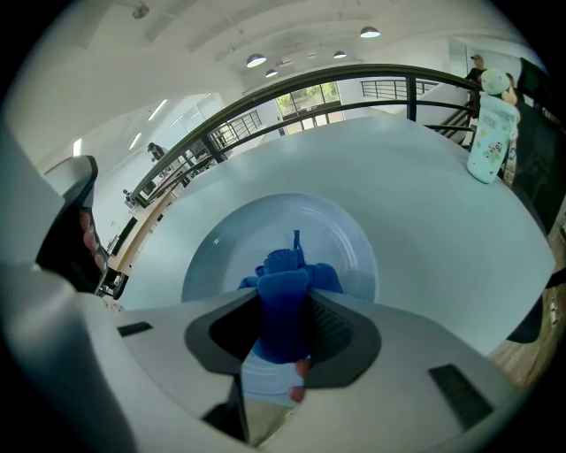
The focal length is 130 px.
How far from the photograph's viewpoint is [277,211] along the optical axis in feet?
0.737

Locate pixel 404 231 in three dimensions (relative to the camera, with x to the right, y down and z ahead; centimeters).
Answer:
(16.0, 1.5, 13.9)

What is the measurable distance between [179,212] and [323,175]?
550 mm

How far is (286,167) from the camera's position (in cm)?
36.5

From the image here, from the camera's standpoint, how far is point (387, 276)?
11.7 cm

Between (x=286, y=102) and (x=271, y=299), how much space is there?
309.84 inches

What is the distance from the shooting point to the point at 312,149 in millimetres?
399

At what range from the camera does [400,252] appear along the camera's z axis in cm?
12.6

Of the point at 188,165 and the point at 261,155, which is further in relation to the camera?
the point at 188,165

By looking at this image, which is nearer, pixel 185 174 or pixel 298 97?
pixel 185 174

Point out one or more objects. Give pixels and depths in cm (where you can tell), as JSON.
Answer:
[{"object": "plate", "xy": [349, 234]}, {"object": "desk", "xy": [425, 191]}, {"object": "cloth", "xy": [286, 287], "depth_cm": 8.6}]

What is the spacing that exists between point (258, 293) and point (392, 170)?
313mm

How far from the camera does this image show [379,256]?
13.5 centimetres

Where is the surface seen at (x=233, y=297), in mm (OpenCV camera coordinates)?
(-32, 51, 76)

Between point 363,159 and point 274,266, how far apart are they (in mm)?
316

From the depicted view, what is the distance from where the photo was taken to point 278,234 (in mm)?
206

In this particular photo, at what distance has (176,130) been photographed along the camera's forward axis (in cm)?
385.8

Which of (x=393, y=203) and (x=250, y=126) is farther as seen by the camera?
(x=250, y=126)
